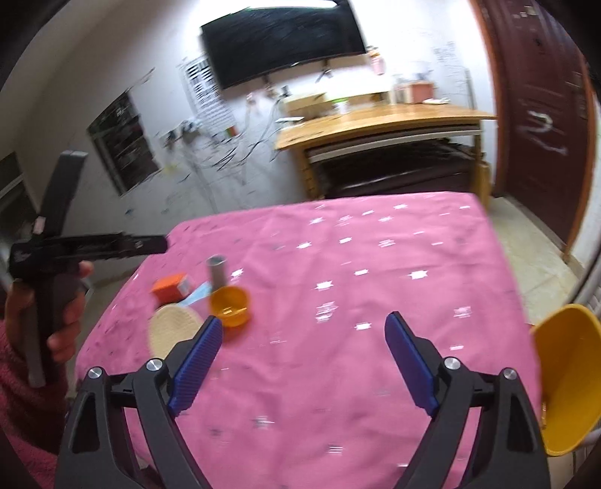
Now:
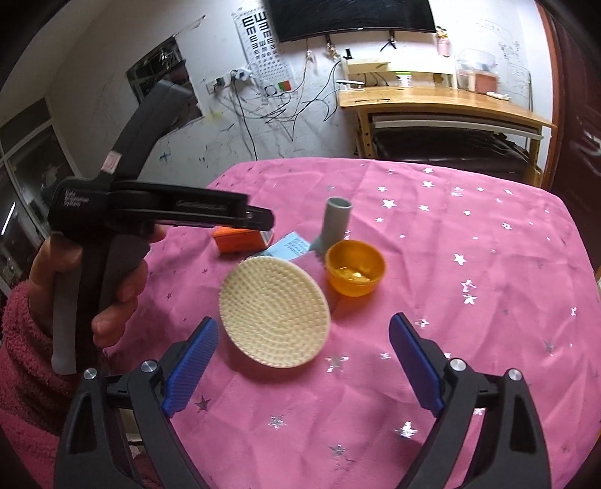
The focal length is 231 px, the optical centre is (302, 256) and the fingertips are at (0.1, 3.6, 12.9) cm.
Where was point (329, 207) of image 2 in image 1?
[209, 264]
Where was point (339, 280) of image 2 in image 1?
[216, 316]
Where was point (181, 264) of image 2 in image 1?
[135, 314]
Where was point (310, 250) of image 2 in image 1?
[207, 296]
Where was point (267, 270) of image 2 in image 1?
[172, 314]
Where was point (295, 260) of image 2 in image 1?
[192, 304]
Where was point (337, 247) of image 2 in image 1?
[216, 293]
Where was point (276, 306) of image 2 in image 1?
[178, 337]
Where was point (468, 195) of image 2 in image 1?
[354, 221]
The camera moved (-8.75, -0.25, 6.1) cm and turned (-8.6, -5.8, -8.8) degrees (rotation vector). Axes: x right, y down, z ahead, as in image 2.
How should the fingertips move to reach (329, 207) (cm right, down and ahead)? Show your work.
In image 1: (209, 264)
Lens distortion: too large to triangulate
Depth by eye ≈ 16.3 cm
Right of the camera ≈ 2.0 cm
Down from the camera ≈ -3.6 cm
From the fingertips = (right, down, depth) - fingertips = (2.0, -3.6, 16.3) - (0.1, 3.6, 12.9) = (1.9, -7.2, 3.4) cm
Is that point where the fingertips would close? no
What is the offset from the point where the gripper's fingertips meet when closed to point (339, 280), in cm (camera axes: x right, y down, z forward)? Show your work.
In image 1: (216, 316)
Lens distortion: too large to triangulate
Depth by eye ≈ 15.0 cm
Right of the camera = (x - centre x) · depth / focal length = (339 - 302) · 15.0 / 231 = 2.4 cm
Down from the camera = (y - centre y) · depth / focal length = (280 - 256) · 15.0 / 231 = 1.6 cm
From the fingertips = (right, down, depth) - fingertips = (2.4, 1.6, 15.0) - (0.1, 3.6, 12.9) = (2.3, -2.0, 2.1) cm
Is that point where the fingertips would close? no
